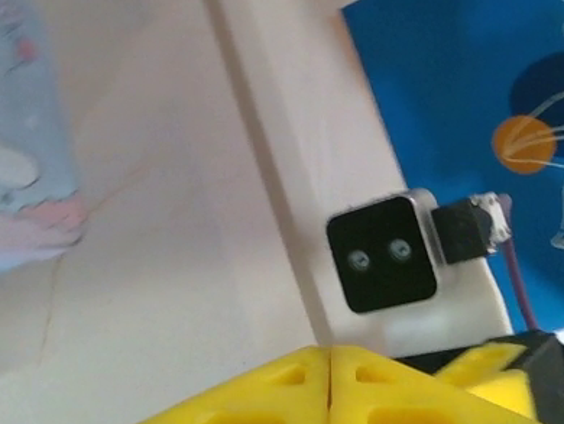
Of the two, the surface at column 269, row 96 and the surface at column 178, row 6, the farther is the surface at column 269, row 96.
From the lens, the surface at column 401, row 304 is about 21.8 cm away.
Of the surface at column 381, row 138 and the surface at column 45, row 220, the one in front from the camera's view is the surface at column 45, row 220.
Going straight from the surface at column 45, row 220 to the surface at column 178, row 6 covers 40.5 cm.
